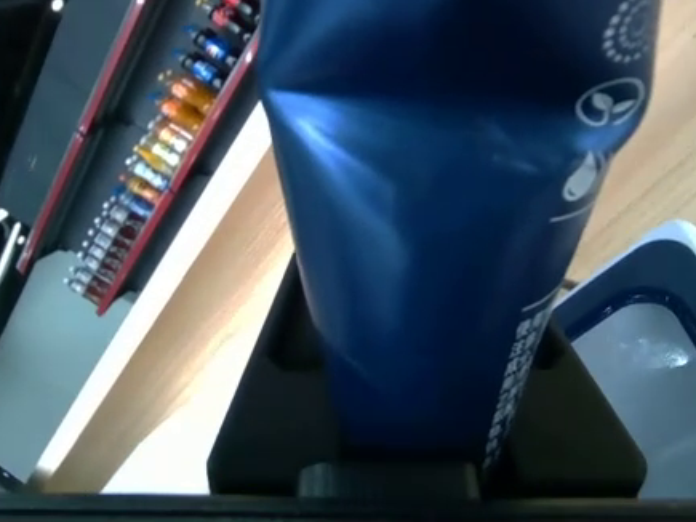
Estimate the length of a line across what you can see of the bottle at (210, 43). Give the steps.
Actual size: about 20.6 cm
Edges: (189, 24), (233, 65)
Size in the image = sqrt((233 - 189)^2 + (65 - 24)^2) = 60 px
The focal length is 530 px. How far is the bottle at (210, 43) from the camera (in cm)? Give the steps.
Distance = focal length * actual size / size in the image = 530 * 20.6 / 60 = 182.0 cm
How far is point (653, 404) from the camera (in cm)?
12.7
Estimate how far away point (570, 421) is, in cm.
7.2
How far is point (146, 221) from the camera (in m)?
1.950
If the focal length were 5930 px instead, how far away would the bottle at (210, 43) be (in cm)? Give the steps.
Distance = focal length * actual size / size in the image = 5930 * 20.6 / 60 = 2036.0 cm
